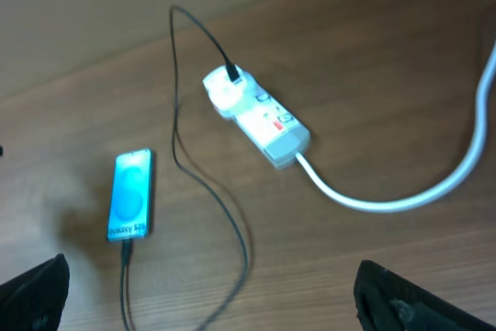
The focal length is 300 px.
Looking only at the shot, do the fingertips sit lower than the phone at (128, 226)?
yes

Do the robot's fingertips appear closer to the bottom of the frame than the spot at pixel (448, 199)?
yes

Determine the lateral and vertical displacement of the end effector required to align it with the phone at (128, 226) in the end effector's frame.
left: 12.5 cm, down: 19.3 cm

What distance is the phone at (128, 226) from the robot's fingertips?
36.8 cm

